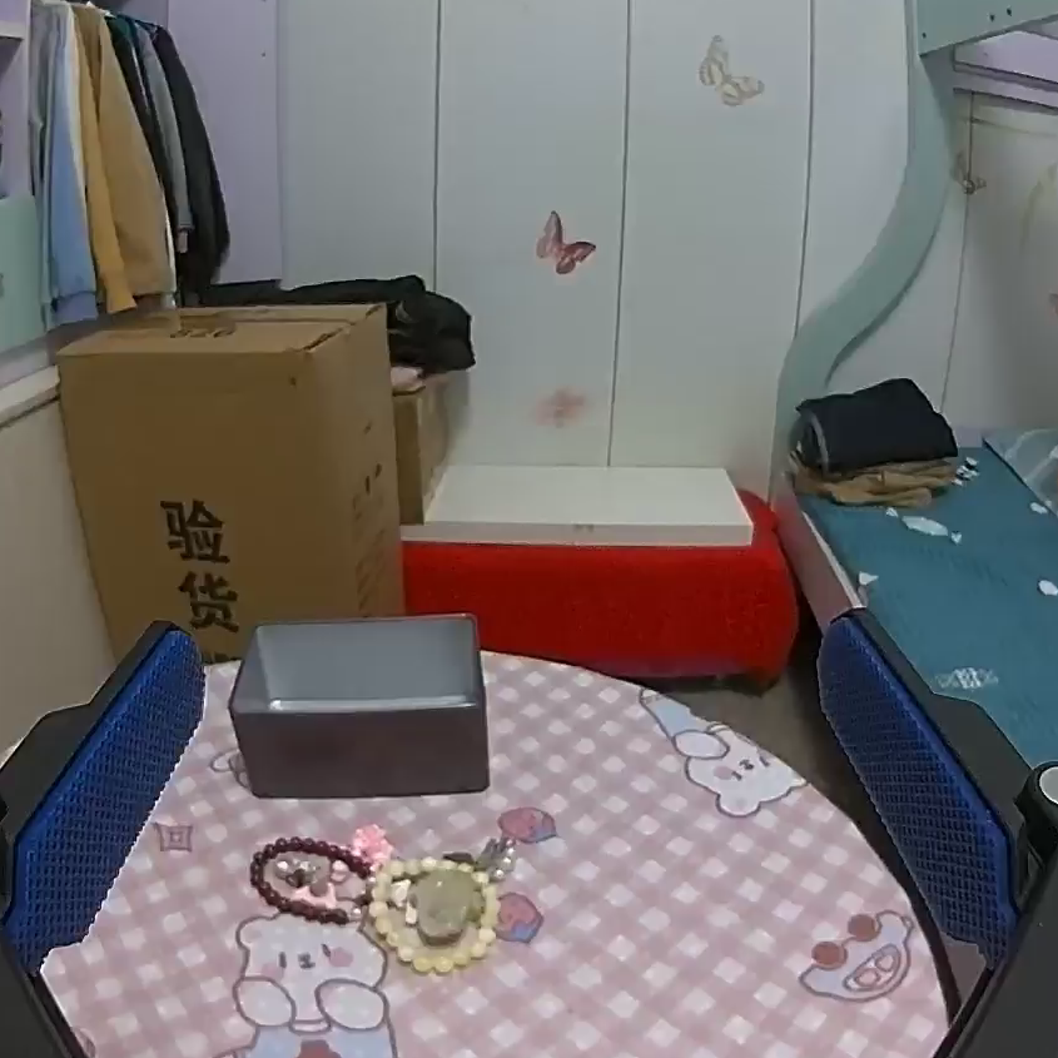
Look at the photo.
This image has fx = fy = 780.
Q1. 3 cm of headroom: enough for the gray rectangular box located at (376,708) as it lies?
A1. no

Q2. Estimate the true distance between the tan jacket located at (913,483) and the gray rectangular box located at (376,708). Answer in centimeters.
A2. 133.7 cm

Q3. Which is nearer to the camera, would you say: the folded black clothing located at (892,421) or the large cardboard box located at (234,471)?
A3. the large cardboard box

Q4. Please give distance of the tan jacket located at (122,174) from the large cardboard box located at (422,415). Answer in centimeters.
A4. 71.7 cm

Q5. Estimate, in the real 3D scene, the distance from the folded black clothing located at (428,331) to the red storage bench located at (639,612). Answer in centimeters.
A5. 67.8 cm

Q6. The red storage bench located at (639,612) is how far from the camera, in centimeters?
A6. 146.2 cm

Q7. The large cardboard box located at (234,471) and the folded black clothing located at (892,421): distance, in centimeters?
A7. 123.0 cm

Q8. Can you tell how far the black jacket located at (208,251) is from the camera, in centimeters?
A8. 150.1 cm

